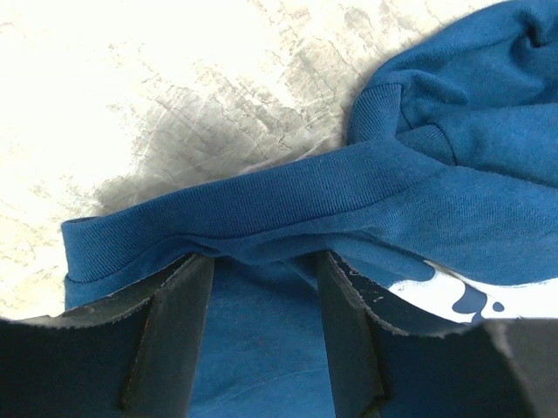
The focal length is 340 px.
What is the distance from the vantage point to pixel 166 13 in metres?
0.121

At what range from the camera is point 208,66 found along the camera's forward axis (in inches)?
5.11

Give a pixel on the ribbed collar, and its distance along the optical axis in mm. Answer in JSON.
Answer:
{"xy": [262, 196], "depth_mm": 134}

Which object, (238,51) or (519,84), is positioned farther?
(519,84)

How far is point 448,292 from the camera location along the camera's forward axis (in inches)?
7.33

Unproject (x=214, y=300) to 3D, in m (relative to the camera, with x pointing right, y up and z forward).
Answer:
(-0.031, -0.044, 0.168)

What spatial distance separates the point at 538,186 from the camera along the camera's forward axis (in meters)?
0.145

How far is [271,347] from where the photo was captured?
0.189 meters

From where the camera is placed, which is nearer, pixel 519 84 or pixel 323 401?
pixel 519 84

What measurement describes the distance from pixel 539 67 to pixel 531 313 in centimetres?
14.5

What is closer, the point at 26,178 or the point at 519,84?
the point at 26,178

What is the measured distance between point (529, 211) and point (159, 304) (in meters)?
0.146

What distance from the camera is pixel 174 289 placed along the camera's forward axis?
98 mm

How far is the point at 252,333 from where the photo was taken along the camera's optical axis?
0.597 ft

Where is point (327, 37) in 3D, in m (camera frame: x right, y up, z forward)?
(0.020, 0.070, 0.136)

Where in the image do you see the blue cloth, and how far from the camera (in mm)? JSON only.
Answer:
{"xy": [453, 192], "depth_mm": 137}

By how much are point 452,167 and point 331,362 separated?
3.69 inches

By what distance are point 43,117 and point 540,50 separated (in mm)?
212

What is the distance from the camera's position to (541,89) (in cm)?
16.3
